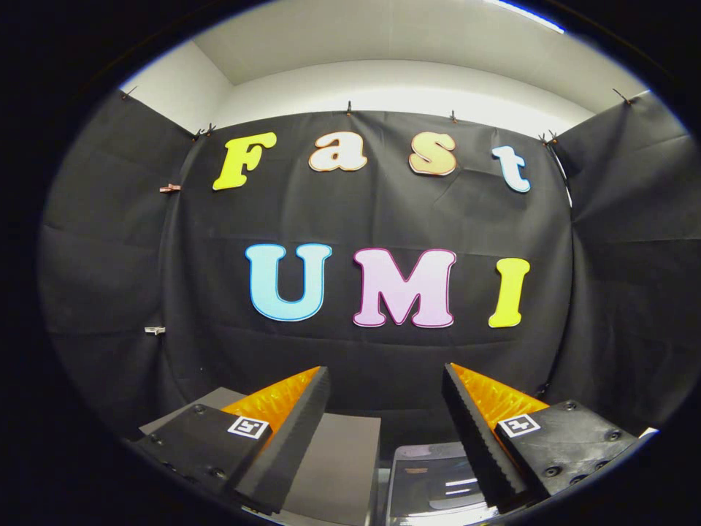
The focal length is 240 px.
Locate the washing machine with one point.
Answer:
[430,486]

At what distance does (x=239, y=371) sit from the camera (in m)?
0.859

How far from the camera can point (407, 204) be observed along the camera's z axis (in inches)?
33.28

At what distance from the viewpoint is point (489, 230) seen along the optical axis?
78.7cm

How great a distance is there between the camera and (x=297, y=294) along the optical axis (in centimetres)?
86.0

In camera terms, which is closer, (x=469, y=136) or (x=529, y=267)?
(x=529, y=267)

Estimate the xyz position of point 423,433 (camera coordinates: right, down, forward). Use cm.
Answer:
(27.6, 86.7, 72.8)

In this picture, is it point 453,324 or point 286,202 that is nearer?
point 453,324

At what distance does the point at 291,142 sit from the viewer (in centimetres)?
94.8

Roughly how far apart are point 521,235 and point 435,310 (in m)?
0.507

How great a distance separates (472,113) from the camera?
0.873 meters

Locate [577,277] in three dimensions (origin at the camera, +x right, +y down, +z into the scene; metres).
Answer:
(0.959, 0.066, 0.645)

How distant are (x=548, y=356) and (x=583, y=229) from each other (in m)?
0.675

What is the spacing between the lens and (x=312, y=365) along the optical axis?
82.7 cm

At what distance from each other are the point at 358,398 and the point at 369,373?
0.148 metres

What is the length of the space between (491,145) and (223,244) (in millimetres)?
1323

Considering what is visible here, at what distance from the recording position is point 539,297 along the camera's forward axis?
71.8 cm
